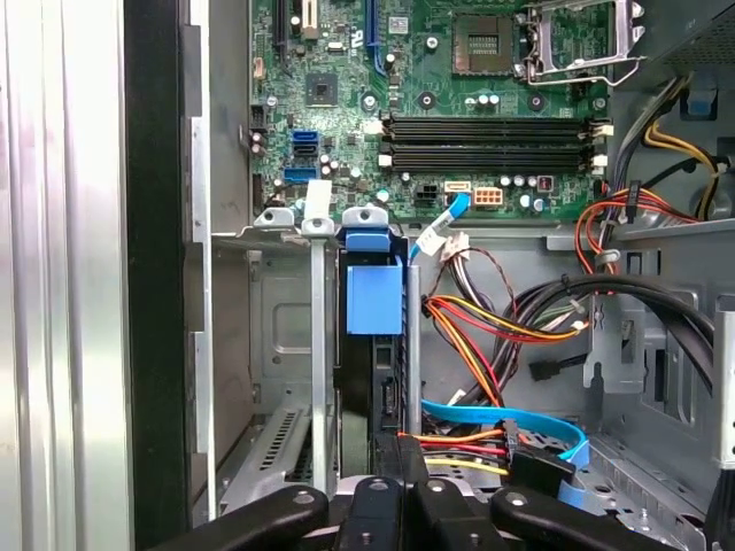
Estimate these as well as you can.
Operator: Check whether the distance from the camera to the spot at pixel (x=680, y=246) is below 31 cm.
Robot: Yes.
